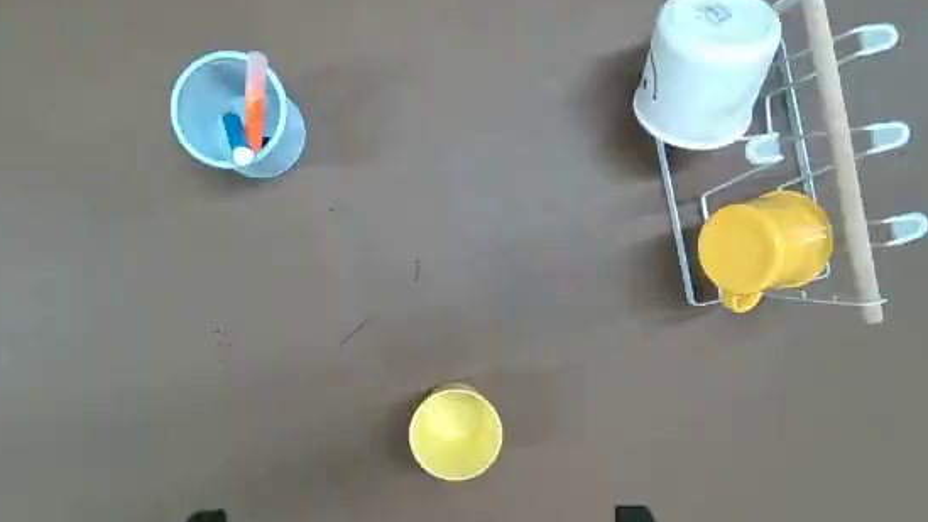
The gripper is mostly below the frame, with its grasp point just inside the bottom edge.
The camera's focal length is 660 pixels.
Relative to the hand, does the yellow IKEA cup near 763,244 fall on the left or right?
Right for the yellow IKEA cup near 763,244.
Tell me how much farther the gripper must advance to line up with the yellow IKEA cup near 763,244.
30.4 cm in the pointing direction.
